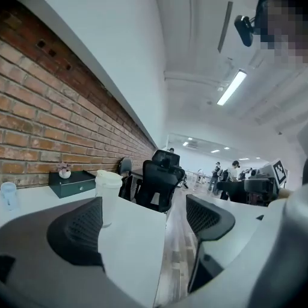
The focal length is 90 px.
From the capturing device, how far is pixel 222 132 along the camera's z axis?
9.489 ft

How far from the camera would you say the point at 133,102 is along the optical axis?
72.8 centimetres

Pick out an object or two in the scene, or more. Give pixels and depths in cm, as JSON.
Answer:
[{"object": "bottle", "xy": [107, 193], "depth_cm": 23.6}]

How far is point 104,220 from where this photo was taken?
9.41 inches

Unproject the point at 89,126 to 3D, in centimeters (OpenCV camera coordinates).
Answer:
(-42.1, -18.5, 49.5)

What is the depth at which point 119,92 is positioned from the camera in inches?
20.78

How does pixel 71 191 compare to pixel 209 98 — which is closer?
pixel 71 191

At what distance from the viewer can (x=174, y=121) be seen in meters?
3.217

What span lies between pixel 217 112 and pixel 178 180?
11.015ft

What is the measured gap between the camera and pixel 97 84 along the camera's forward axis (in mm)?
440

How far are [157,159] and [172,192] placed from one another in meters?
0.483

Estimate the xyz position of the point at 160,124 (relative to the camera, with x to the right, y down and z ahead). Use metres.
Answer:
(0.168, -0.746, 2.263)

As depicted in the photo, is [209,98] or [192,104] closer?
[209,98]

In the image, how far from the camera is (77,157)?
1.498ft

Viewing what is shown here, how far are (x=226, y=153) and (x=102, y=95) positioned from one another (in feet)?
17.746

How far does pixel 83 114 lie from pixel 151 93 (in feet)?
3.270

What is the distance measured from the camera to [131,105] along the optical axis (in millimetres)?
701

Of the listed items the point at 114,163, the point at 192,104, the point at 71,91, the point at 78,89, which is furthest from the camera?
the point at 192,104
